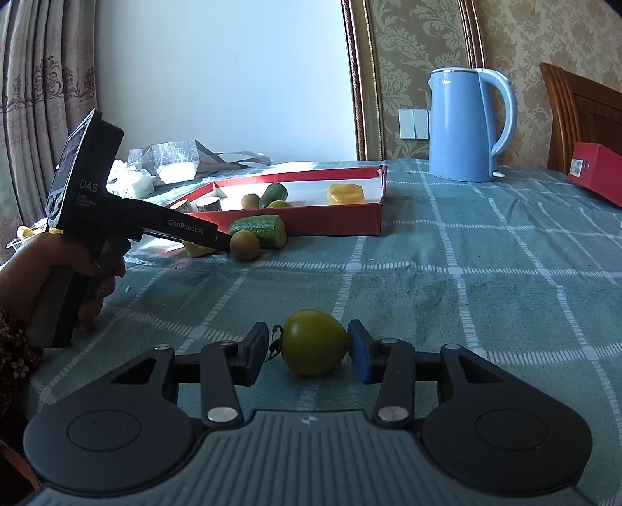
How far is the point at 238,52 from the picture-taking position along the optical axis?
820mm

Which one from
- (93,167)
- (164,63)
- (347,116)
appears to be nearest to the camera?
(93,167)

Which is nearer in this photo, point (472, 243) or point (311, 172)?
point (472, 243)

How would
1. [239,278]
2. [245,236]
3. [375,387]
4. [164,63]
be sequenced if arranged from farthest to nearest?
1. [164,63]
2. [245,236]
3. [239,278]
4. [375,387]

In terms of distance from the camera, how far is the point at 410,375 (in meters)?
0.072

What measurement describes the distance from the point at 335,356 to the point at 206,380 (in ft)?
0.218

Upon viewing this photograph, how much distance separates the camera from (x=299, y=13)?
69.3cm

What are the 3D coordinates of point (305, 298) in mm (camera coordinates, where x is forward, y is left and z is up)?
(212, 2, -28)

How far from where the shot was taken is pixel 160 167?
758mm

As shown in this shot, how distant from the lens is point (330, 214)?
0.968 ft

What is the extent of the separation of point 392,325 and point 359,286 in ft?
0.163

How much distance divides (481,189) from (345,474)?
1.672 feet

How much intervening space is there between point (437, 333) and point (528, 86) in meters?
0.966

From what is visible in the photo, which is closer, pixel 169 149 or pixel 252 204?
pixel 252 204

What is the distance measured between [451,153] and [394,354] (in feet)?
1.739

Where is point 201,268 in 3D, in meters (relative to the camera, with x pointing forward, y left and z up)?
(0.273, 0.105, -0.009)

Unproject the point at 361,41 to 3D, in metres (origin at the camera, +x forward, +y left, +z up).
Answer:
(0.654, -0.153, 0.628)

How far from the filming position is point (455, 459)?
1.57 inches

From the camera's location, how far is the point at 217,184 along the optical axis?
0.519m

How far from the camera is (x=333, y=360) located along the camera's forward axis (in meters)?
0.124

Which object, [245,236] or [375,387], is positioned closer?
[375,387]

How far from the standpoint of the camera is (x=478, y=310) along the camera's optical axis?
6.73 inches

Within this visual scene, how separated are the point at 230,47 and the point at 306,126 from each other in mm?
435
